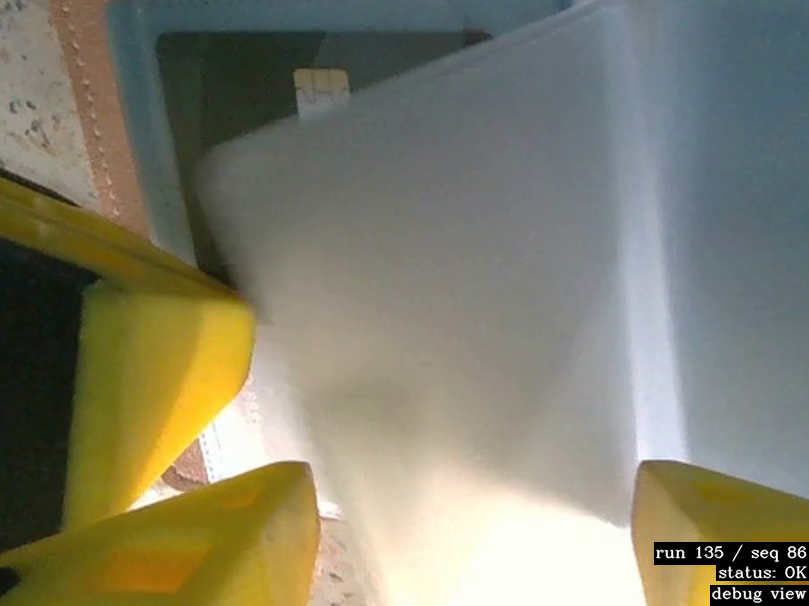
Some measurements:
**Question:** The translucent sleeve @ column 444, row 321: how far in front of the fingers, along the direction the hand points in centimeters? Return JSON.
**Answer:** {"estimate_cm": 2.8}

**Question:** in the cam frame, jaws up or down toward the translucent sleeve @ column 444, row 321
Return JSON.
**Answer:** {"estimate": "up"}

